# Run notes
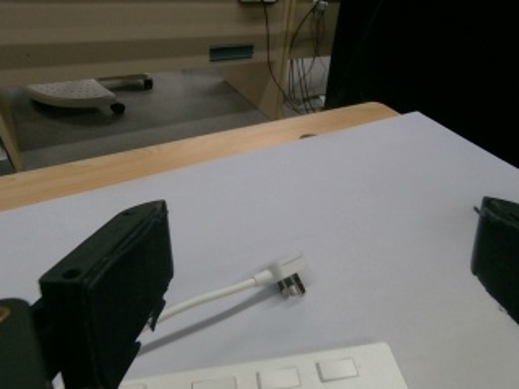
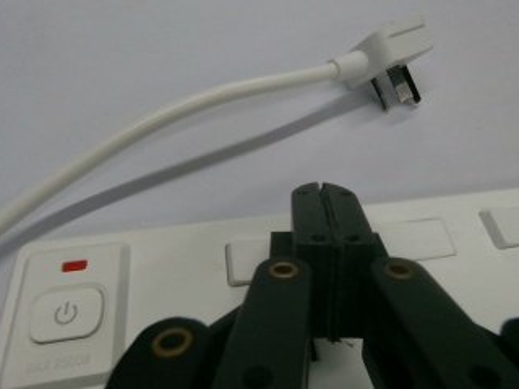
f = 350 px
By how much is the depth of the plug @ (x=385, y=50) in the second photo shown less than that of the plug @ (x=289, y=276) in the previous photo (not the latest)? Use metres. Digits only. 0.169
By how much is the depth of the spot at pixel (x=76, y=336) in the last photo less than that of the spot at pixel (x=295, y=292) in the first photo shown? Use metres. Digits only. 0.227
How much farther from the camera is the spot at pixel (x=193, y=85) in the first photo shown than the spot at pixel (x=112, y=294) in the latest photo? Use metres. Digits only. 2.060
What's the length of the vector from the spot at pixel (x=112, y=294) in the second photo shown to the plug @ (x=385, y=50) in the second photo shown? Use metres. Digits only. 0.142
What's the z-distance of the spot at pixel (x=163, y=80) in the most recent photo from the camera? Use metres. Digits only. 0.187
